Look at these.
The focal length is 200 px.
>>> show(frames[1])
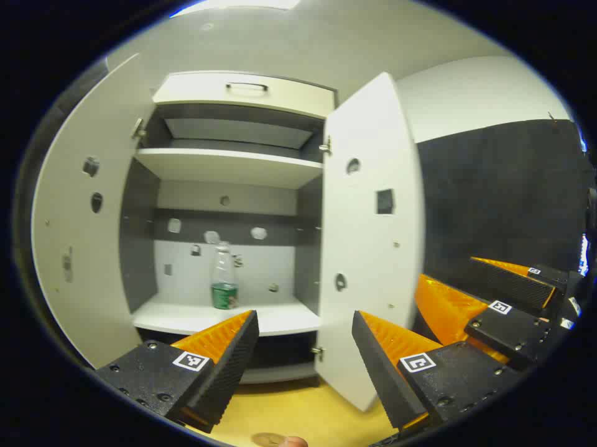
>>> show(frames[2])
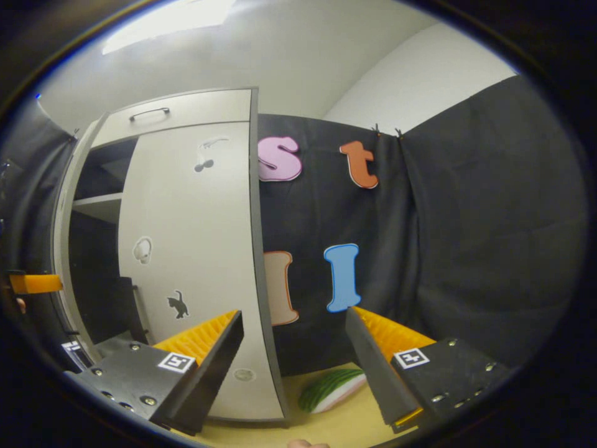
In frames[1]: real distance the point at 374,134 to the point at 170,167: 48.8 centimetres
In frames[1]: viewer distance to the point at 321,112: 41.2 centimetres
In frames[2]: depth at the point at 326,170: 77.7 centimetres
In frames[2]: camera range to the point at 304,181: 74.6 centimetres
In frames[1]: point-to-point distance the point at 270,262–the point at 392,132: 52.7 centimetres
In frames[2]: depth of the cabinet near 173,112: 32.5 centimetres
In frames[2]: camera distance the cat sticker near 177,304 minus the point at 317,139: -53.8 centimetres
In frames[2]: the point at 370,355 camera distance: 8.4 centimetres
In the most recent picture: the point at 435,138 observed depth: 70.3 centimetres
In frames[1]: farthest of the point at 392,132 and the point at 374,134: The point at 374,134
